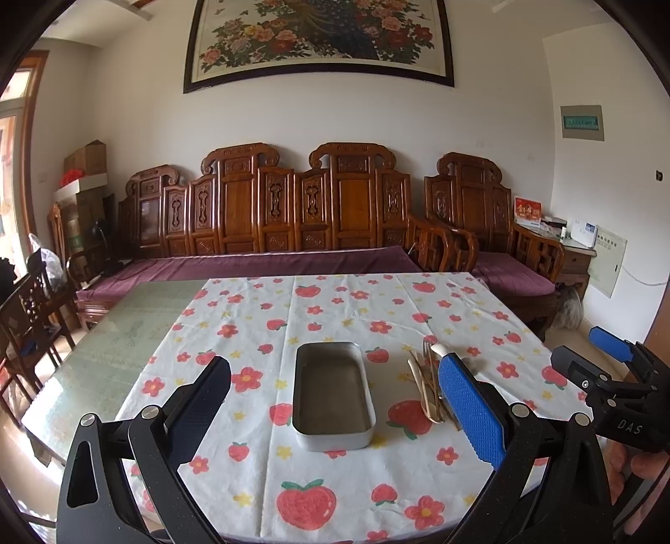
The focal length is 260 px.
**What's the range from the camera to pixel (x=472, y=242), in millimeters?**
around 987 millimeters

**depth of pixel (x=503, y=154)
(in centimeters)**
around 140.6 centimeters

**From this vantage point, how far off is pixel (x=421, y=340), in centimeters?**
around 57.9 centimeters

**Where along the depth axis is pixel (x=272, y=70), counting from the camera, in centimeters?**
around 115.7 centimeters

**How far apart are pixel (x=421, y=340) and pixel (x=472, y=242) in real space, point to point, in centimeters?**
around 64.5 centimeters

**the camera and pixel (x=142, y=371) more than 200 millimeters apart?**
yes

